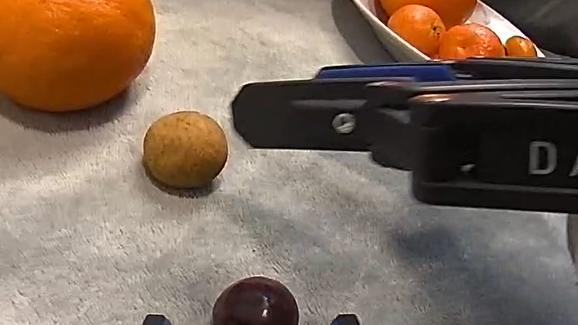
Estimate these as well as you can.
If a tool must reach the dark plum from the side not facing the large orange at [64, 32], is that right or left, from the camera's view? right
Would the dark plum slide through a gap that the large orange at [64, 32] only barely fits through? yes
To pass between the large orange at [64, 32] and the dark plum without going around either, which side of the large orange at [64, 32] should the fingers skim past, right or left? right
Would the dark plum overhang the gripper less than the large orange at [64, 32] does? yes
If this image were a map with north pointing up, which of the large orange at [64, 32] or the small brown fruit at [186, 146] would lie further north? the large orange
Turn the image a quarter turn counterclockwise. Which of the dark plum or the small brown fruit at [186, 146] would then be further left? the small brown fruit
